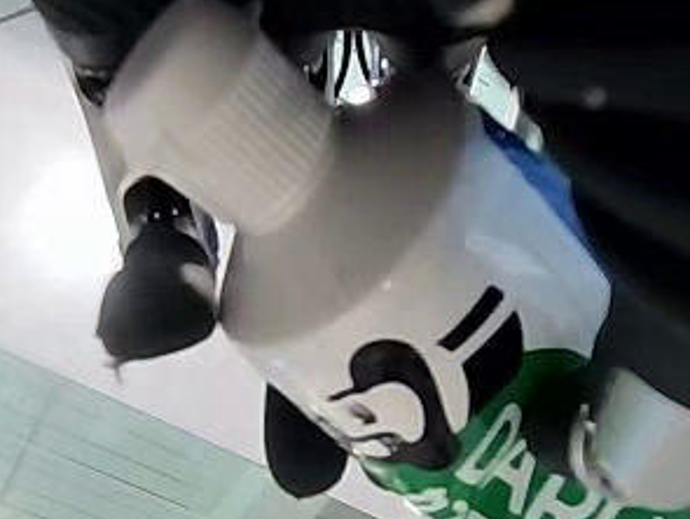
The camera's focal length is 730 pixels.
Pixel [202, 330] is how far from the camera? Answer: 113 millimeters
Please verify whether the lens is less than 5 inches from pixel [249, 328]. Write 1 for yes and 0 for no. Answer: 1
